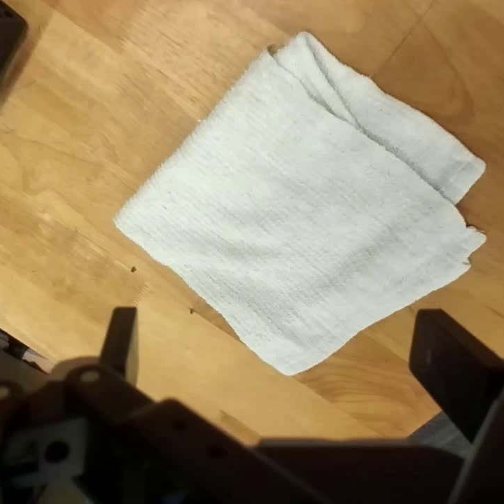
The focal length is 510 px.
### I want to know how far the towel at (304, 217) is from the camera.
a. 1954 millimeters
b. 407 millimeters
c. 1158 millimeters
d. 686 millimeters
b. 407 millimeters

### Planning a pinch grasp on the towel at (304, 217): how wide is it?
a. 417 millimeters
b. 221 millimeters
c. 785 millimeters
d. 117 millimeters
b. 221 millimeters

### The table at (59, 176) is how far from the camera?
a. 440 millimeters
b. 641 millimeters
a. 440 millimeters

